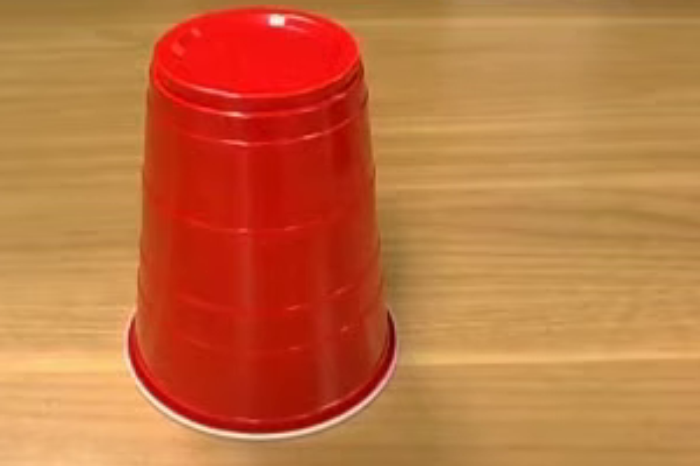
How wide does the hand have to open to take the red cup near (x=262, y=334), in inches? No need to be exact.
3
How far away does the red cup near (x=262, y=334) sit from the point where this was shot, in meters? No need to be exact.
0.28
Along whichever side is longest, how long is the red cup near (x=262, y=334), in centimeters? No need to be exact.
13
